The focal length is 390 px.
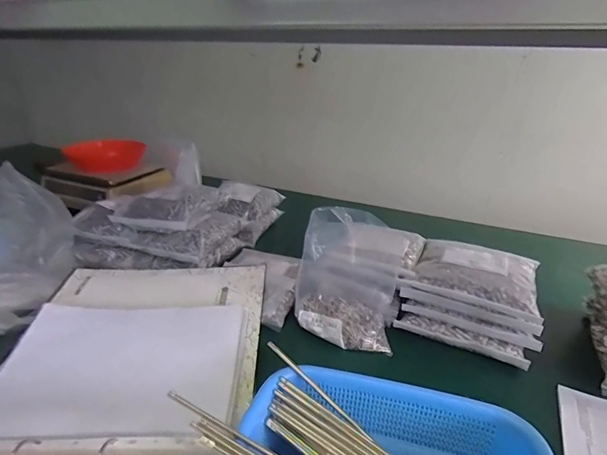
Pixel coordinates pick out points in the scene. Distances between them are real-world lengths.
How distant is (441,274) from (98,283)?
0.560 metres

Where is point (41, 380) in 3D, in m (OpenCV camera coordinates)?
(-0.313, 0.183, 0.464)

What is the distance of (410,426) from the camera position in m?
0.447

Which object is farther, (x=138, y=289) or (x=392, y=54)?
(x=392, y=54)

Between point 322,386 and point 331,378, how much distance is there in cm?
1.5

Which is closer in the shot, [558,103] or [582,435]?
[582,435]

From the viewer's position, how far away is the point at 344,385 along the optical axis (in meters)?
0.456

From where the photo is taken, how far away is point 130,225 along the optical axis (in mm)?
766

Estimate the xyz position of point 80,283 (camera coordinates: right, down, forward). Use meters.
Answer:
(-0.368, 0.092, 0.639)

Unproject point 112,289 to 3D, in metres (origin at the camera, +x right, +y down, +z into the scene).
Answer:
(-0.318, 0.103, 0.648)

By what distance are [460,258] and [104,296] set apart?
1.920ft

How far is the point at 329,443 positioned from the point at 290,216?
0.804 meters

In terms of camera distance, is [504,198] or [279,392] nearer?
[279,392]

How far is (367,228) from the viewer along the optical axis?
62.2 centimetres

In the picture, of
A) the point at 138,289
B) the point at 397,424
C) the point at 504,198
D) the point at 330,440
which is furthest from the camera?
the point at 504,198

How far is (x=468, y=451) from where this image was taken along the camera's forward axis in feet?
1.402

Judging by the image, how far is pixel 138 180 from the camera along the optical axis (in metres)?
0.997

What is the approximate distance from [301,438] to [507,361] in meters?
0.341

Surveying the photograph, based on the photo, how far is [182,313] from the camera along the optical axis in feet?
1.960

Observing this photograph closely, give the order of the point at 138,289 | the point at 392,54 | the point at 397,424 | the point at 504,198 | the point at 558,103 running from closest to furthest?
1. the point at 397,424
2. the point at 138,289
3. the point at 558,103
4. the point at 504,198
5. the point at 392,54

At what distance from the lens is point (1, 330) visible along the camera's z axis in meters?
0.556

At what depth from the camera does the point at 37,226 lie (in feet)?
2.144

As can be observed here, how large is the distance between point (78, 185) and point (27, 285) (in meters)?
0.339
